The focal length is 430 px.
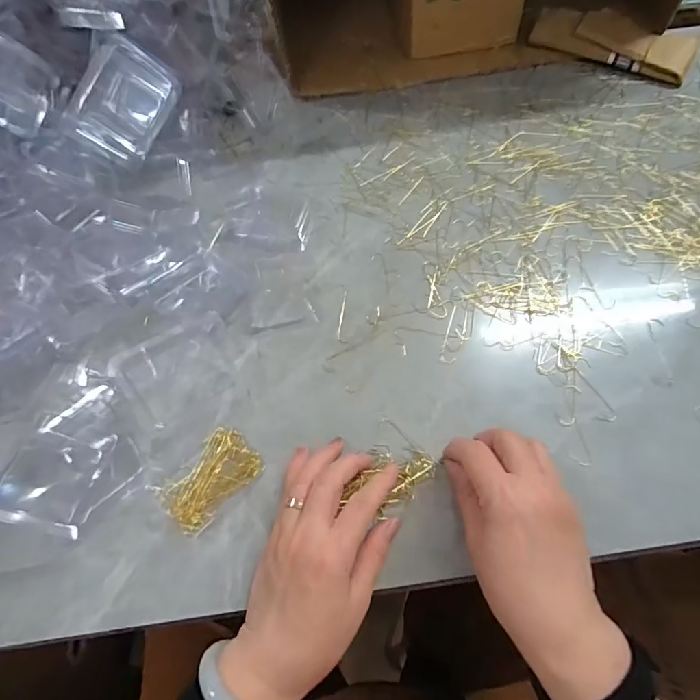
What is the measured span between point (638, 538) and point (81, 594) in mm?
399

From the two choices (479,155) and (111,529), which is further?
(479,155)

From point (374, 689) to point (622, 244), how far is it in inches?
19.16

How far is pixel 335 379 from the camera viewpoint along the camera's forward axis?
38.4 centimetres

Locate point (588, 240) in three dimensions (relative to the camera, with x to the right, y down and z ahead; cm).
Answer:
(24.1, -11.1, 42.1)

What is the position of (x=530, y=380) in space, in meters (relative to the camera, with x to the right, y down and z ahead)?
(0.153, 0.025, 0.363)

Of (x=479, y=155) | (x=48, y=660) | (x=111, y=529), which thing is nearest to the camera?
(x=111, y=529)

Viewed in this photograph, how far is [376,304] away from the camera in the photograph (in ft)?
1.335

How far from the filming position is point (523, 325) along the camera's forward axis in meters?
0.385

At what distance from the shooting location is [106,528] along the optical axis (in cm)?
34.8

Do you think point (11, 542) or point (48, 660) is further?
point (48, 660)

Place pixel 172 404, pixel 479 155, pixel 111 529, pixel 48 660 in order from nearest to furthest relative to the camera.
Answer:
pixel 111 529, pixel 172 404, pixel 479 155, pixel 48 660

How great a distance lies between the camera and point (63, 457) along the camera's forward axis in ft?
1.216

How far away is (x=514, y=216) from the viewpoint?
1.448 ft

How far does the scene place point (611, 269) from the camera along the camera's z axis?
1.337ft

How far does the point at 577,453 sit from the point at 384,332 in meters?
0.184

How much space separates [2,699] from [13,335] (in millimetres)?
651

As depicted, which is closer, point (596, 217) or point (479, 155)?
point (596, 217)

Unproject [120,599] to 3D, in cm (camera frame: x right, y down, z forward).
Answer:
(-16.2, 17.6, 32.8)

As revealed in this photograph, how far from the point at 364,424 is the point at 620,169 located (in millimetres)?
406

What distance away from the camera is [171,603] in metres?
0.323

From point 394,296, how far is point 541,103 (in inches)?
13.38

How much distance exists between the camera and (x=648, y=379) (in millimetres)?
361
